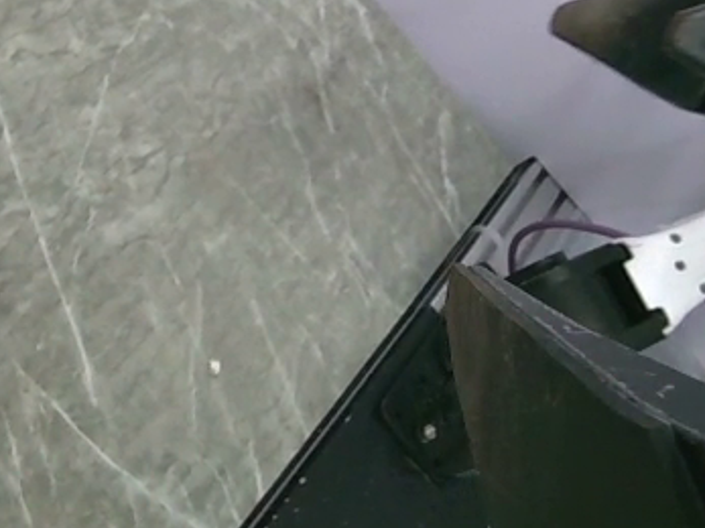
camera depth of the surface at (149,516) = 16.4 inches
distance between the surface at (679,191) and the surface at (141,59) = 20.5 inches
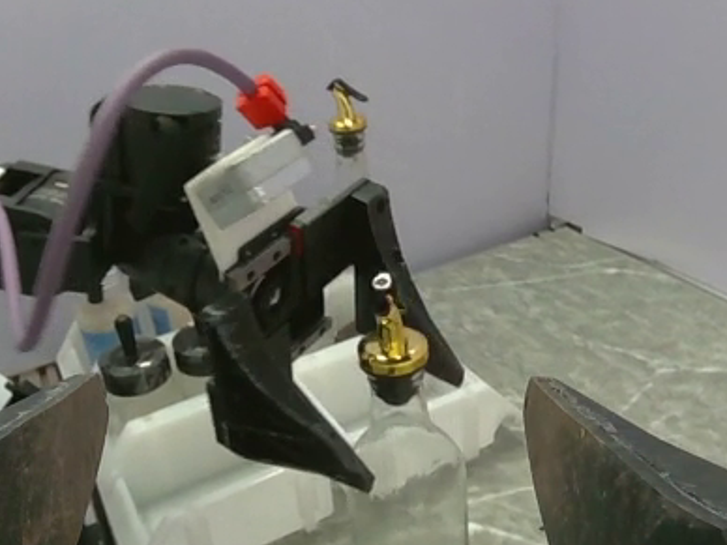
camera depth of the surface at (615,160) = 38.6 inches
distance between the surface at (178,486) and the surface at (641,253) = 26.4 inches
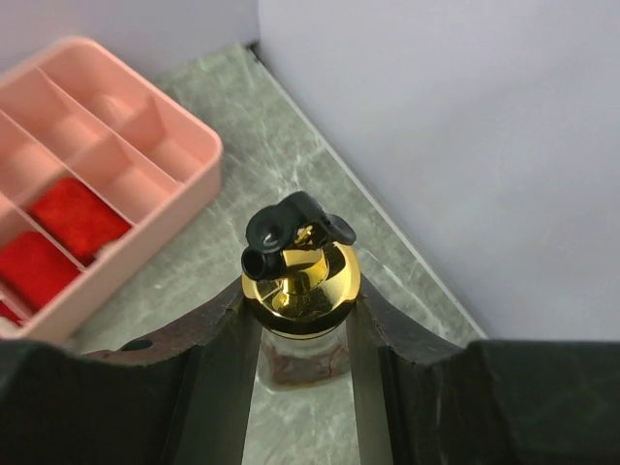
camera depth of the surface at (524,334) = 16.3 inches
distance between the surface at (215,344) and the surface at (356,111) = 16.8 inches
